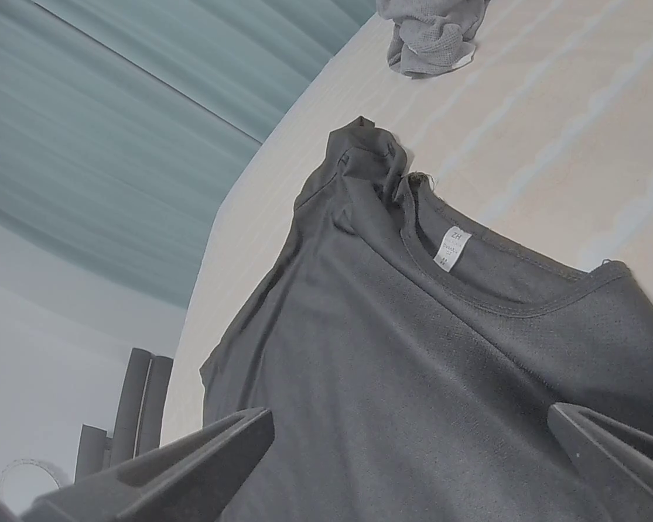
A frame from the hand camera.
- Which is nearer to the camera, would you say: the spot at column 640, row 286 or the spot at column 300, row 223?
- the spot at column 640, row 286
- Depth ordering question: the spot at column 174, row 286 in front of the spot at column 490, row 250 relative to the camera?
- no
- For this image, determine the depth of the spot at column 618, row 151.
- 119 mm
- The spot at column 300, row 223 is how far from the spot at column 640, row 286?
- 356 mm
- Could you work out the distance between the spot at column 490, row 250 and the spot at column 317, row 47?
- 1507 mm
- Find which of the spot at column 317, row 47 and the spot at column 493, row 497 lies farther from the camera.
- the spot at column 317, row 47
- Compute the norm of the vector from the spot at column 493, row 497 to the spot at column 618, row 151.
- 206 mm
